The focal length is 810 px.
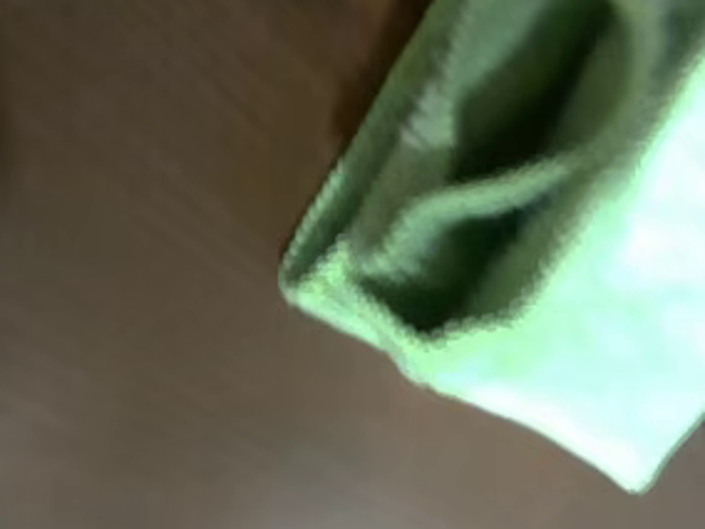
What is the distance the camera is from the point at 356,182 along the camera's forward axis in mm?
174

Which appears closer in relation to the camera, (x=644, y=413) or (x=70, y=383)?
(x=70, y=383)

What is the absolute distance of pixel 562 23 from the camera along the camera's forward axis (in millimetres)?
149

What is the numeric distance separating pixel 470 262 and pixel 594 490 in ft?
0.592

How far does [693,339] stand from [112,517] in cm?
14.7

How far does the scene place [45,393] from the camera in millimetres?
156

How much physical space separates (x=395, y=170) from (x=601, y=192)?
3.6cm

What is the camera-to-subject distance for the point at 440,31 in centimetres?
16.7

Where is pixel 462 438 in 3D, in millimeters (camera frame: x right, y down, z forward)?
(32, 52, 239)

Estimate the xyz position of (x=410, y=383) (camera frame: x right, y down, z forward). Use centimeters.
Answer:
(1.5, 3.2, 21.7)

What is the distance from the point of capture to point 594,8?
0.494 feet

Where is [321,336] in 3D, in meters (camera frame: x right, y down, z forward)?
(-0.008, 0.017, 0.192)

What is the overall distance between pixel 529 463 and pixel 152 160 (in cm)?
17.1

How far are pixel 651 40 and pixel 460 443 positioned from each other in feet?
0.445

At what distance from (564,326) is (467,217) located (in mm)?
49

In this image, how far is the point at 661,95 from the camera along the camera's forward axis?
13.7 cm

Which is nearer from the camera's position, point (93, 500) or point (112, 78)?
point (112, 78)

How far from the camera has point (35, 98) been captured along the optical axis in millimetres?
135

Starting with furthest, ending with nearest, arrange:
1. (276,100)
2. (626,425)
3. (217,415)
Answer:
(626,425), (217,415), (276,100)

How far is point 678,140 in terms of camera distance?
15.5 centimetres

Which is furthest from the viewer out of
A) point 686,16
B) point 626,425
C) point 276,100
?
point 626,425

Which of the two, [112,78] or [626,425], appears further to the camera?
[626,425]

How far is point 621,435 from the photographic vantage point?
0.218 m
